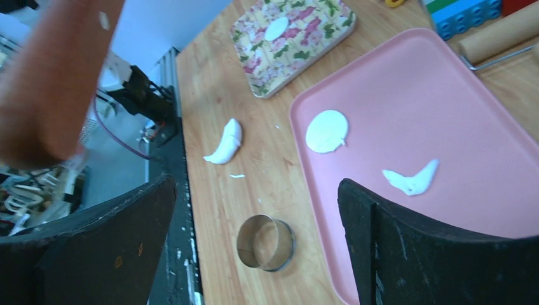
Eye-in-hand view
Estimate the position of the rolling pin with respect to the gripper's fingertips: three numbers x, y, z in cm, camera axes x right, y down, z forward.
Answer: (24.8, -14.0, 12.9)
